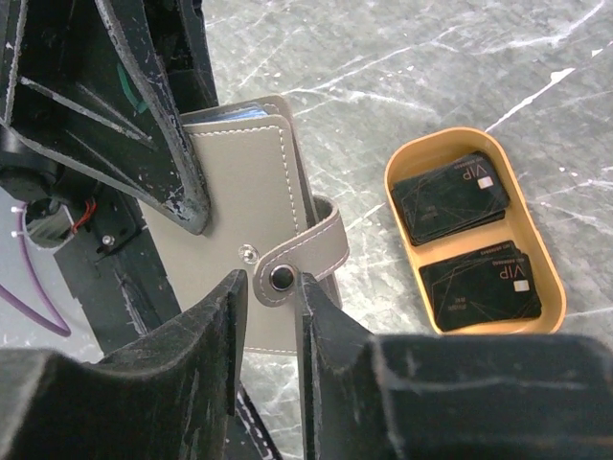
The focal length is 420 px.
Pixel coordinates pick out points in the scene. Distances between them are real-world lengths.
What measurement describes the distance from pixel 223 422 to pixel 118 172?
0.336 ft

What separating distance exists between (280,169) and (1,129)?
34.2 cm

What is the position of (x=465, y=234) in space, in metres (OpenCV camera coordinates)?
(0.145, 0.004, 0.385)

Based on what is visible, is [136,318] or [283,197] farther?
[136,318]

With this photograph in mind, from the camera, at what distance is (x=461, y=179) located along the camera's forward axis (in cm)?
37.8

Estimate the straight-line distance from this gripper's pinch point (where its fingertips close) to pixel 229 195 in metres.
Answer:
0.04

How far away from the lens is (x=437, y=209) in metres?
0.38

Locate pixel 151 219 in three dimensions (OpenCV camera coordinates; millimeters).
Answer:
(-67, -4, 177)

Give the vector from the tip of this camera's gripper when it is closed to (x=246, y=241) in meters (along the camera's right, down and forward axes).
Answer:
(-0.011, -0.014, 0.014)

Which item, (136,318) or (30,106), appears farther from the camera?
(136,318)

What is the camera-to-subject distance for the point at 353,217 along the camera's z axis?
418 millimetres

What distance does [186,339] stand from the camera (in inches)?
3.36

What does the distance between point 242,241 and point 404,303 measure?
0.26 metres

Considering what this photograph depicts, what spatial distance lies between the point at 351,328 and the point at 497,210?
0.32 m

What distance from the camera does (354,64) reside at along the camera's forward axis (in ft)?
1.47

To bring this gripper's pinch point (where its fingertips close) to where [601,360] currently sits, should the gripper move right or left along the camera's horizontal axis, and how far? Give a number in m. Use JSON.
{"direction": "right", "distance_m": 0.036}

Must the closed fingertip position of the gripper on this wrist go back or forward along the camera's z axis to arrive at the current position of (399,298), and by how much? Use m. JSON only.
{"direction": "forward", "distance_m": 0.244}

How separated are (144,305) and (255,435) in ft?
0.59

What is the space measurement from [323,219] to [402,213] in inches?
9.20

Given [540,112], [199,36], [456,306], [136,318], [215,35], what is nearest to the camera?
[199,36]

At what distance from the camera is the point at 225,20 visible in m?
0.50

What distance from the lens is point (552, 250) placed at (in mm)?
372

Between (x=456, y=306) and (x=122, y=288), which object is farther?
(x=122, y=288)

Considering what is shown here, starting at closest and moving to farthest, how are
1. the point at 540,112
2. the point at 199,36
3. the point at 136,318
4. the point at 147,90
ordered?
the point at 147,90, the point at 199,36, the point at 540,112, the point at 136,318

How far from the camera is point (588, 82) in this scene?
391 mm

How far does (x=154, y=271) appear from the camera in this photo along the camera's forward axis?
45.6cm

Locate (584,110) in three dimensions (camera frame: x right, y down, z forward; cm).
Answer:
(25.4, -10.9, 38.8)
